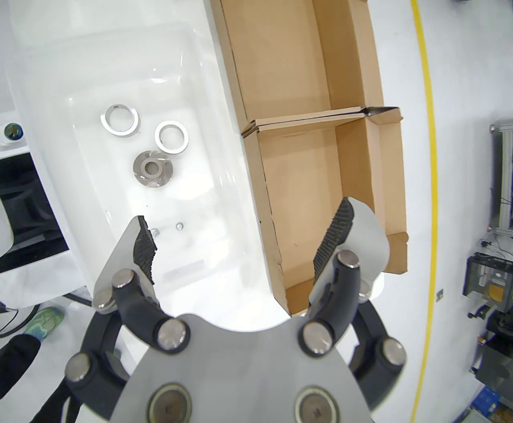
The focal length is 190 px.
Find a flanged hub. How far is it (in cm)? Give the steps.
Position in the image: (151, 168)
Edges: (152, 150), (152, 187)
Apparent span = 187 - 150 = 37 px
Actual span ≈ 5.5 cm
Depth = focal length × actual span / apparent span = 190 × 5.5 / 37 = 28.2 cm
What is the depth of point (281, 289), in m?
0.33
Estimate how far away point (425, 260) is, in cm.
162.6
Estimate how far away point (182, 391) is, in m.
0.05
